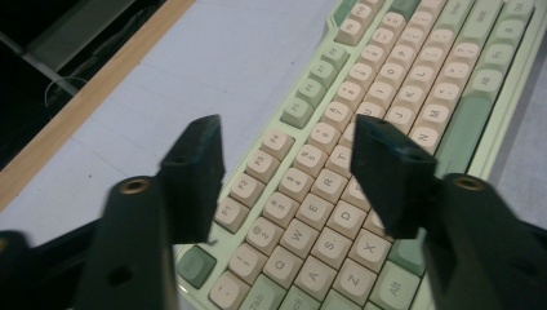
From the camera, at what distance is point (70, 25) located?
1306mm

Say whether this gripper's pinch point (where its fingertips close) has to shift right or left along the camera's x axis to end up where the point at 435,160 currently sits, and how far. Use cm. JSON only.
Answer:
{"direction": "right", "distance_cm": 4.0}

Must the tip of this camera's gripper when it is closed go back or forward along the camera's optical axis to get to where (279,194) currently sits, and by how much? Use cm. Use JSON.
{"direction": "forward", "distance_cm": 6.6}

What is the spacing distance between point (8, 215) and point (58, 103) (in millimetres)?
1400

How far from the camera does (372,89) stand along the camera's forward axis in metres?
0.195

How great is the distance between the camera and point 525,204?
164mm

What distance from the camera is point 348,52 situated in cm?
22.2

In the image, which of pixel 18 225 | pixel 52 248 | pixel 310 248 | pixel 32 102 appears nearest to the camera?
pixel 52 248

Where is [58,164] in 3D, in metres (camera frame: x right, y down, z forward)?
(-0.235, 0.010, 0.304)

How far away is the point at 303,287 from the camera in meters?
0.149

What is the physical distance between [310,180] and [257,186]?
34 millimetres

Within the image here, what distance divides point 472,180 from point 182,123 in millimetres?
253

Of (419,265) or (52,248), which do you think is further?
(419,265)

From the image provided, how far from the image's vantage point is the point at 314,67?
21.0 cm

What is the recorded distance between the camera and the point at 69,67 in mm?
1353

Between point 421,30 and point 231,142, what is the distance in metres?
0.176

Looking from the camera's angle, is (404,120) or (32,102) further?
(32,102)

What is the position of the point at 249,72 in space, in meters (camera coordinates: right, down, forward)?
(-0.025, -0.084, 0.287)

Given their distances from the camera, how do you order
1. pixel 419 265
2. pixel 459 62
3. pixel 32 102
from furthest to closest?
1. pixel 32 102
2. pixel 459 62
3. pixel 419 265

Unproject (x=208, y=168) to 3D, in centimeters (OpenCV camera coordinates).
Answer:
(-2.0, 0.4, 8.7)

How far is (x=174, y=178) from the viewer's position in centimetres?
7.7

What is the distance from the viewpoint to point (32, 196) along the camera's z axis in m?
0.290

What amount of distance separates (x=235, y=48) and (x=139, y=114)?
0.128 metres

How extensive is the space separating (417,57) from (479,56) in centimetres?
4.0

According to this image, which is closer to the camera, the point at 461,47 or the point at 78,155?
the point at 461,47

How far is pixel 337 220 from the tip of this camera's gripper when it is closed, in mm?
75

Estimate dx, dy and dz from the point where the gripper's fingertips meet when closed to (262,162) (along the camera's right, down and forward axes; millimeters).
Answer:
(-12, 9, 77)
